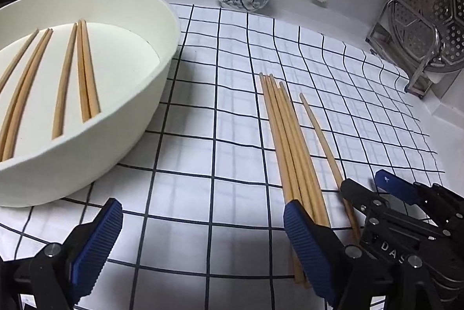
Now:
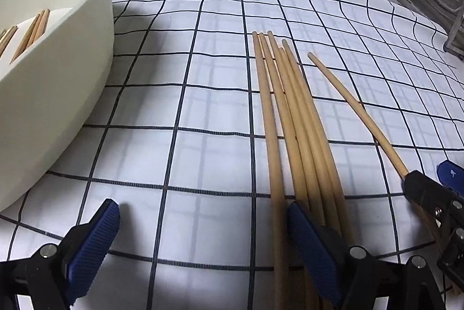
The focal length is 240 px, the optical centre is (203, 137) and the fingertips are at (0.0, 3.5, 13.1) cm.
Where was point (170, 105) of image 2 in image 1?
[208, 123]
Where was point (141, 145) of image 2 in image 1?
[190, 148]
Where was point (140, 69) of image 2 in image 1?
[179, 92]
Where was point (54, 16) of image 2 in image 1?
[93, 30]
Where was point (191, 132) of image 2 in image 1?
[224, 143]
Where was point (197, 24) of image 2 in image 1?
[217, 60]
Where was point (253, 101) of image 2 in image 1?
[262, 126]
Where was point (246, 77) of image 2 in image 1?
[256, 108]
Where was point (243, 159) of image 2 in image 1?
[259, 163]
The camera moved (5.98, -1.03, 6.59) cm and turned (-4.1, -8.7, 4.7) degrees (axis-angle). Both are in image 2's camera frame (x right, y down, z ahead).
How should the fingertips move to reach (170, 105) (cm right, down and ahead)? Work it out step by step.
Same point in image 1: (208, 123)
Lens distortion: small
Corrected for the turn = (208, 123) rotated by (4.1, 8.7, -4.7) degrees = (243, 103)
Shift in x = 243 − 170 = 73 px
Pixels from centre = 243 − 203 = 40 px
Depth = (focal length × move right − pixels from centre × move ahead) / shift = (240 × 5.98 − 40 × 6.59) / 73 = (1435.2 − 263.6) / 73 = 1171.6 / 73 = 16.0 cm
Right of the camera = (x − centre x) × depth / focal length = (170 − 203) × 16.0 / 240 = -2.2 cm
Down from the camera = (y − centre y) × depth / focal length = (105 − 137) × 16.0 / 240 = -2.1 cm
From the fingertips = (right, down, depth) − fingertips = (-2.2, -2.1, 16.0) − (0.0, 3.5, 13.1) = (-2.2, -5.6, 2.9) cm
Between the fingers? no
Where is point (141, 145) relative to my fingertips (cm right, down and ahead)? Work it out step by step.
Same point in image 1: (190, 148)
Lens distortion: small
Corrected for the turn = (190, 148) rotated by (4.1, 8.7, -4.7) degrees = (227, 130)
Shift in x = 227 − 141 = 86 px
Pixels from centre = 227 − 203 = 24 px
Depth = (focal length × move right − pixels from centre × move ahead) / shift = (240 × 5.98 − 24 × 6.59) / 86 = (1435.2 − 158.16) / 86 = 1277.04 / 86 = 14.8 cm
Right of the camera = (x − centre x) × depth / focal length = (141 − 203) × 14.8 / 240 = -3.8 cm
Down from the camera = (y − centre y) × depth / focal length = (145 − 137) × 14.8 / 240 = 0.5 cm
From the fingertips = (right, down, depth) − fingertips = (-3.8, 0.5, 14.8) − (0.0, 3.5, 13.1) = (-3.8, -3.0, 1.7) cm
Between the fingers? no
